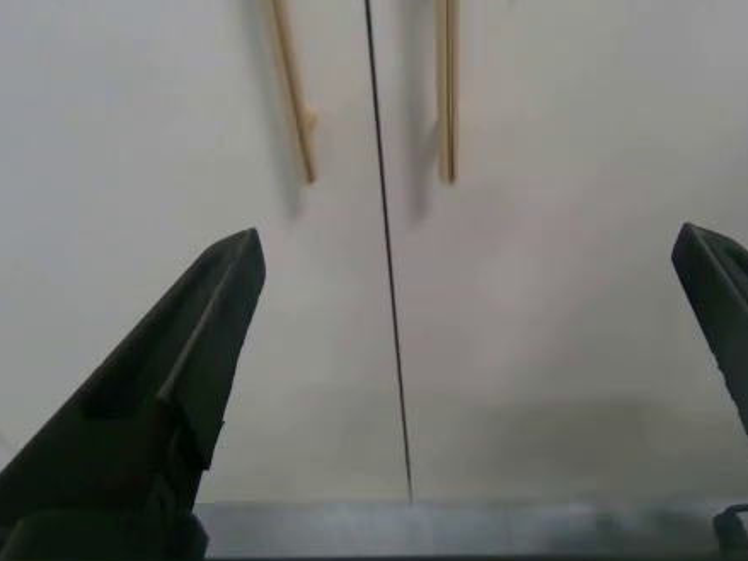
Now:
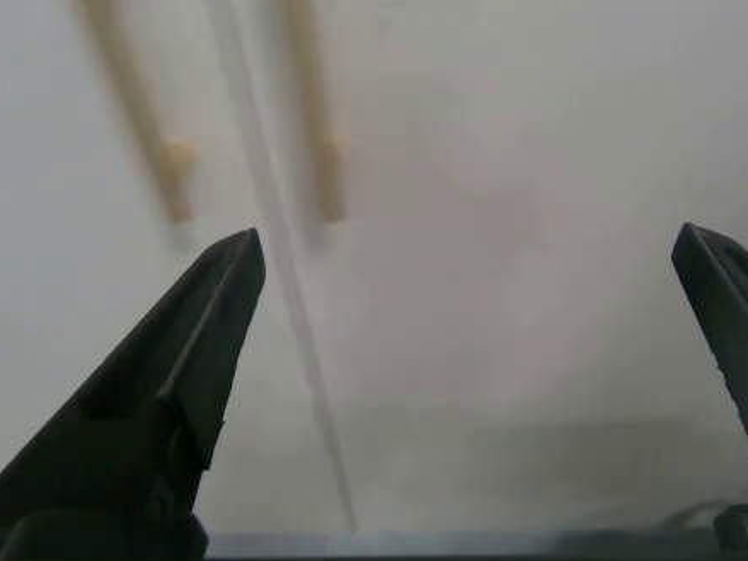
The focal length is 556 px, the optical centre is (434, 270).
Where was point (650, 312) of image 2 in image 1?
out of view
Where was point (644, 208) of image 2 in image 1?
out of view
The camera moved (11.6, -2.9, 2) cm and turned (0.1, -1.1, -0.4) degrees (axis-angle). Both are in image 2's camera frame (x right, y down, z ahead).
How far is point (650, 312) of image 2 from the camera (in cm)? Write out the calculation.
In image 1: out of view, so can't triangulate
Estimated depth: about 36.0 cm
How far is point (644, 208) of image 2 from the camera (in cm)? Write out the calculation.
In image 1: out of view, so can't triangulate
Estimated depth: about 30.1 cm
